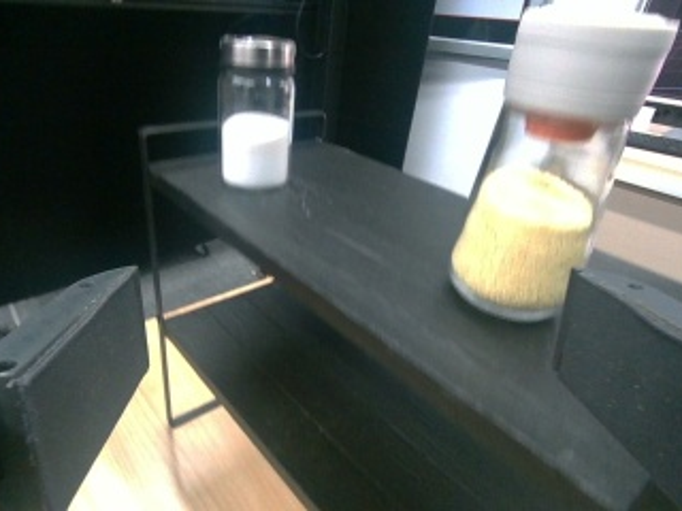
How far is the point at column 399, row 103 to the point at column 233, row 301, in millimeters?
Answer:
~1017mm
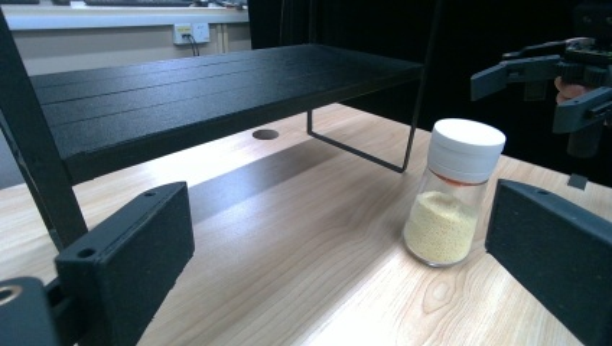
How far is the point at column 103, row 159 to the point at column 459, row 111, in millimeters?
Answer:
~1060mm
